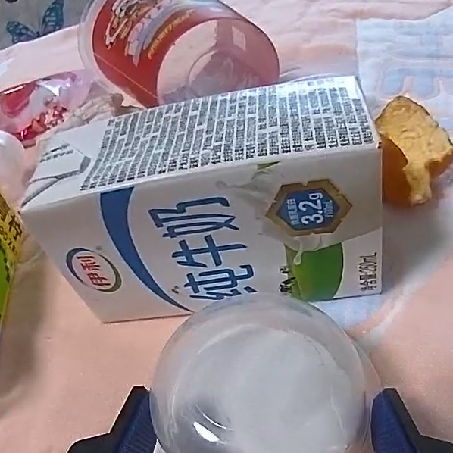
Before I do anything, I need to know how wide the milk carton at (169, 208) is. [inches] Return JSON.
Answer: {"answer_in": 2.6}
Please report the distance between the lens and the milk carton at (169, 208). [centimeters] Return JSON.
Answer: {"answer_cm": 12.7}
